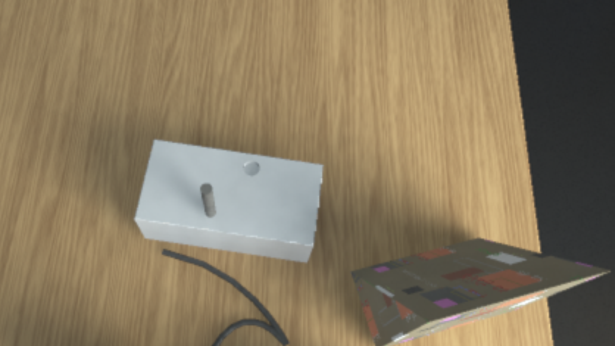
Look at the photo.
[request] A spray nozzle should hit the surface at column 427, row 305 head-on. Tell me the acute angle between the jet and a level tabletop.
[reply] Roughly 26 degrees
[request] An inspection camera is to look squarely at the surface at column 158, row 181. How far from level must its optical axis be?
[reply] Roughly 90 degrees
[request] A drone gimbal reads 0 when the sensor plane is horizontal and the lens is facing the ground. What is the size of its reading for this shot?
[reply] Roughly 25 degrees
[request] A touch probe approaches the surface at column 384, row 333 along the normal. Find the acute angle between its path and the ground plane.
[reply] Roughly 0 degrees
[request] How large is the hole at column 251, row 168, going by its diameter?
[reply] Roughly 0.4 in
